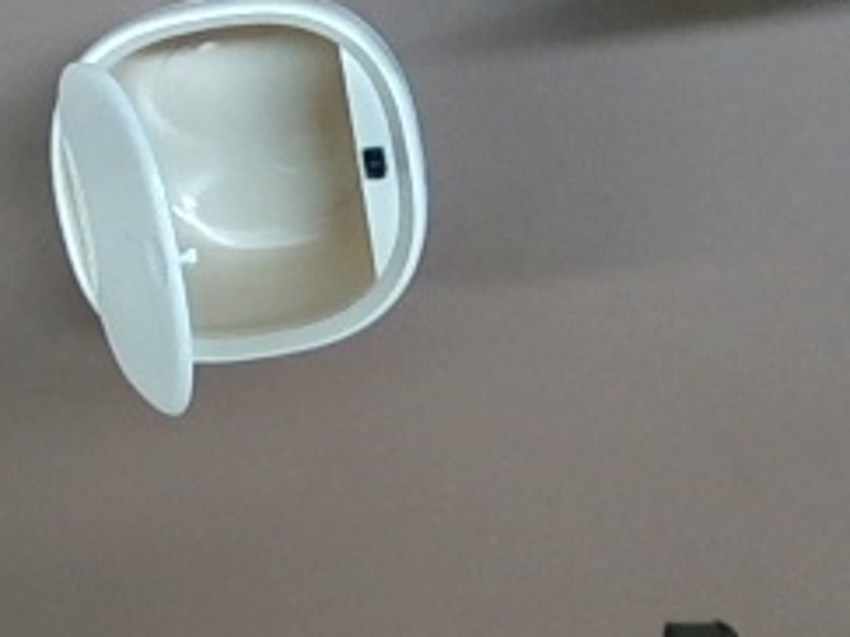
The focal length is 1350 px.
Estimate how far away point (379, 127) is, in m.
0.485
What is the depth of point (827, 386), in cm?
64.9
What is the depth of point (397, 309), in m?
0.639
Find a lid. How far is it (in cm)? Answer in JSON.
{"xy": [117, 190], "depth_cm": 47.6}
